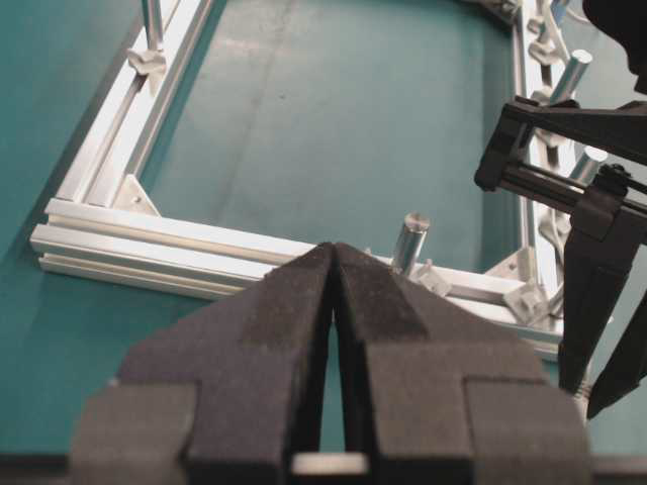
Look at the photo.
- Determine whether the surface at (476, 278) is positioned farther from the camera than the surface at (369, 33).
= No.
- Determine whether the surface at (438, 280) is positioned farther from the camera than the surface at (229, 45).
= No.
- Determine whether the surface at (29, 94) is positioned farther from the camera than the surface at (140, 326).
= Yes.
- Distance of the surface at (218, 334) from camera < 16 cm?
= Yes.
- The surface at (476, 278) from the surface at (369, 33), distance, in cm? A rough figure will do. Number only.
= 25
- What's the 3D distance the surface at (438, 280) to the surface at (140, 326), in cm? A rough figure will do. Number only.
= 16
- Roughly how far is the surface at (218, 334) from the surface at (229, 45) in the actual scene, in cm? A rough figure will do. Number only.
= 44
